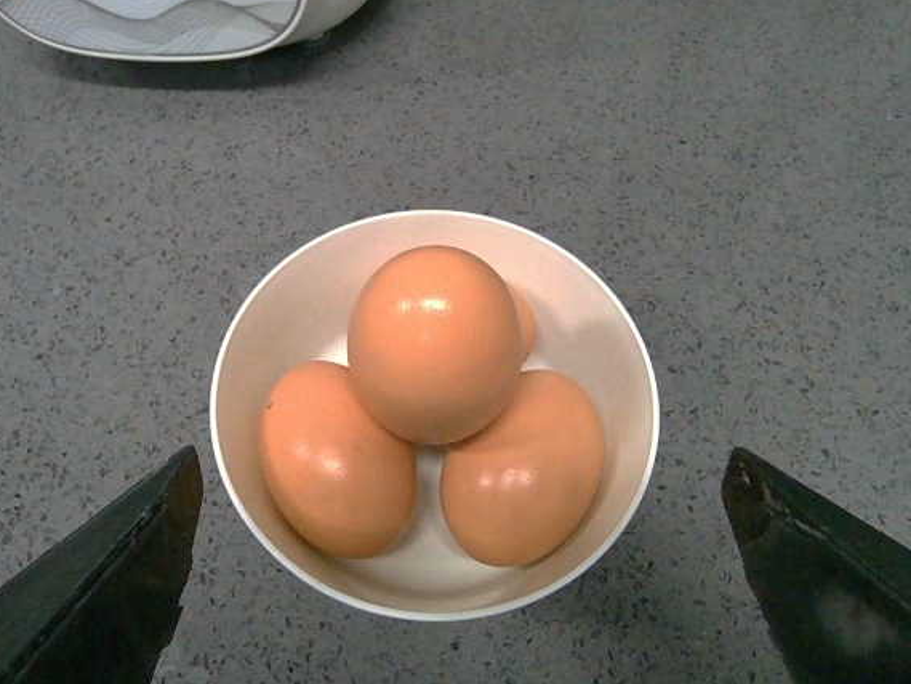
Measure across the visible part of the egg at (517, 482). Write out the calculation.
Physical size ≈ 5.1 cm
Edge pixels: (457, 543), (594, 405)
Size in pixels = √((594 − 457)² + (543 − 405)²) = 194 px
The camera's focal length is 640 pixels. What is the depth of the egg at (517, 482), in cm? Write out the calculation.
Distance = focal length × physical size ÷ size in pixels = 640 × 5.1 ÷ 194 = 16.8 cm
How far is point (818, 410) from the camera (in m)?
0.209
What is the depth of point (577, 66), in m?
0.306
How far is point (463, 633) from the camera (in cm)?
17.7
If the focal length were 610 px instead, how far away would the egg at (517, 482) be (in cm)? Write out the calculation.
Distance = focal length × physical size ÷ size in pixels = 610 × 5.1 ÷ 194 = 16.0 cm
